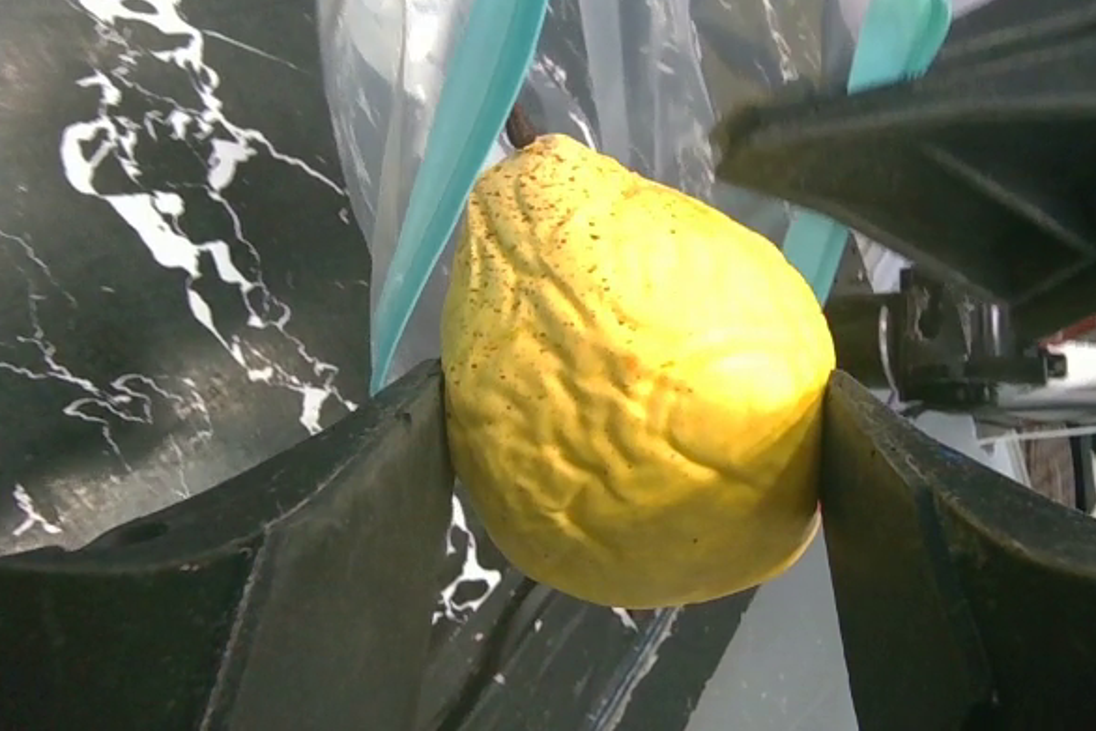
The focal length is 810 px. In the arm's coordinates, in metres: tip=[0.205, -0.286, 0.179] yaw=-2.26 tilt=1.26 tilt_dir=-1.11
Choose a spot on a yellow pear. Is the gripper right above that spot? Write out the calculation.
Yellow pear: pixel (631, 374)
Where the gripper would land: (226, 403)
Offset right in the image ~ -0.027 m (as if seen from straight overhead; perspective puts the point's pixel right of the landing spot)
Offset up in the image ~ 0.000 m
Image right, in the arm's axes = (cos(yaw), sin(yaw)) = (cos(-2.26), sin(-2.26)) = (-0.636, -0.772)
Image up, in the arm's axes = (-sin(yaw), cos(yaw)) = (0.772, -0.636)
Move = offset right * image right + offset up * image up = -0.027 * (-0.636, -0.772) + 0.000 * (0.772, -0.636) = (0.017, 0.021) m
New position = tip + move = (0.205, -0.286) + (0.017, 0.021) = (0.222, -0.265) m
Length of the move = sqrt(0.017**2 + 0.021**2) = 0.027 m
Lined up (within 0.02 m)? 0.027 >= 0.02, so no
